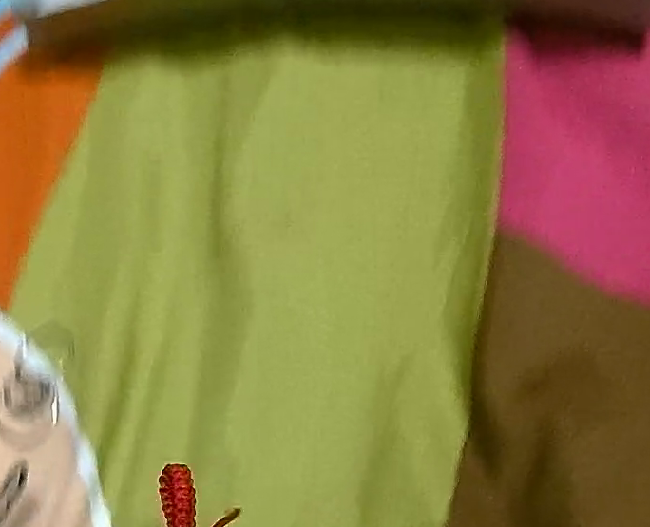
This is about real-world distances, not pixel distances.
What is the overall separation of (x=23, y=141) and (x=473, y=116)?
241 millimetres

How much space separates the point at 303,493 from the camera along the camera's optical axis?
16.7cm

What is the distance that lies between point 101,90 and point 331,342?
19.7cm

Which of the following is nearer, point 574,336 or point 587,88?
point 574,336

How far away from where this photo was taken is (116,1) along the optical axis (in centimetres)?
27.4

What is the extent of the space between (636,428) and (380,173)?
126 millimetres

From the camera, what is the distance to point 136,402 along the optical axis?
19.7 cm

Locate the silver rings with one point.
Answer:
(32,390)

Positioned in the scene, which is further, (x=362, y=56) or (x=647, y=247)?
(x=362, y=56)

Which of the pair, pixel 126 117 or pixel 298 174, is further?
pixel 126 117

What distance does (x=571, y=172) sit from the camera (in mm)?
202

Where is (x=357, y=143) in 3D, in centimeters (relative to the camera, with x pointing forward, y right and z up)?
(22.9, 1.4, 4.7)

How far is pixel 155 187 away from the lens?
0.819 ft

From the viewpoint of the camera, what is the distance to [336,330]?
196 millimetres

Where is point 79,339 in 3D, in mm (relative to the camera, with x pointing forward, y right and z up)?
(222, -99, -29)

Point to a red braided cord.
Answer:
(177,509)

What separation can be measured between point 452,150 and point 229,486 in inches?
5.72

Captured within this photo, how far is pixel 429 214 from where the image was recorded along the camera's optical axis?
210mm

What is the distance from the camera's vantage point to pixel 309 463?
17.3 cm
